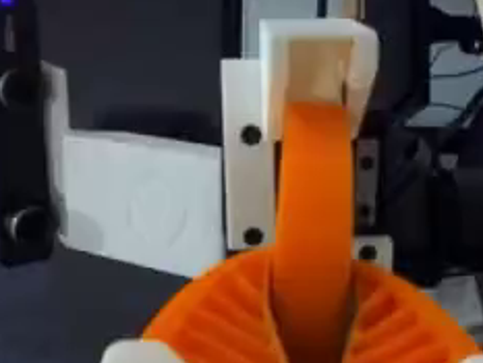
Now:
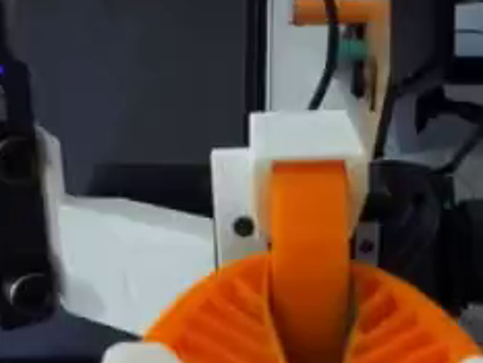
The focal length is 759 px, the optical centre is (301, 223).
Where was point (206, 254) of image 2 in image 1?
[213, 173]
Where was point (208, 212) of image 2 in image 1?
[216, 140]
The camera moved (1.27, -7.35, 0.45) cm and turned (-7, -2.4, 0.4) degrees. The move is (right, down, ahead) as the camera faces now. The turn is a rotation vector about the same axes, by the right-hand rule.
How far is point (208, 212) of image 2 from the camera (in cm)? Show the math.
Match in image 1: (216, 140)
Lens distortion: small
Corrected for the turn = (216, 140) rotated by (7, 2.4, -0.4) degrees = (246, 45)
Parallax in y = 45 - 212 = -167 px
Pixels from centre = 45 - 223 = -178 px
Depth = (focal length * move down - pixels from centre * move ahead) / parallax = (759 * (-7.35) - (-178) * 0.45) / (-167) = (-5578.65 - (-80.1)) / (-167) = -5498.55 / (-167) = 32.9 cm
